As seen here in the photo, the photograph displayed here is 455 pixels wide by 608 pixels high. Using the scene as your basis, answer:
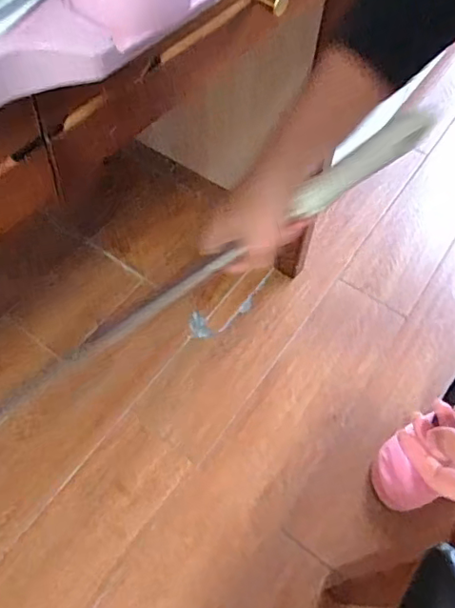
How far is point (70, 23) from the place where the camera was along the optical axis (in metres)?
0.257

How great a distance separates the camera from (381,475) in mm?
884

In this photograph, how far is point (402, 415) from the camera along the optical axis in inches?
37.16

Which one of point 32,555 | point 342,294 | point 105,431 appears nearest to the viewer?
point 32,555

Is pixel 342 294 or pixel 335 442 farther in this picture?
pixel 342 294

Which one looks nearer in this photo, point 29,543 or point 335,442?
point 29,543

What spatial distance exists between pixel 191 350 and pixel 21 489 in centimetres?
34.2

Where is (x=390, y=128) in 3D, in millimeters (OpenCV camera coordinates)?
(114, -125, 378)

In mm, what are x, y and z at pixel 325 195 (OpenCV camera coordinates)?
(73, -84, 411)

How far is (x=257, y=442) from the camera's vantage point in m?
0.926

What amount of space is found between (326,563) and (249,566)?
0.354 ft

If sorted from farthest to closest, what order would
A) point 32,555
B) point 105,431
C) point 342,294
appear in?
point 342,294 → point 105,431 → point 32,555

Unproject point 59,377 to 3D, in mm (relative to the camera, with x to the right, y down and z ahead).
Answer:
(-285, 118, 951)

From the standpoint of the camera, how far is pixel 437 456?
15.95 inches

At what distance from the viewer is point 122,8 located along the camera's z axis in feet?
0.827

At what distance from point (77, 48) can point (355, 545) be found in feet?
2.597

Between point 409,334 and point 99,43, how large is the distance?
89.3 cm

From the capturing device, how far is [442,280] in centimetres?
109.8

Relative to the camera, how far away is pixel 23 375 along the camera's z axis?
0.928 meters

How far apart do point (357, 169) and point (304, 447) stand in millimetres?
617

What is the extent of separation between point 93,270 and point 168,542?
489mm

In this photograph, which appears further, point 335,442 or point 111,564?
point 335,442

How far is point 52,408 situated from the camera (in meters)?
0.932
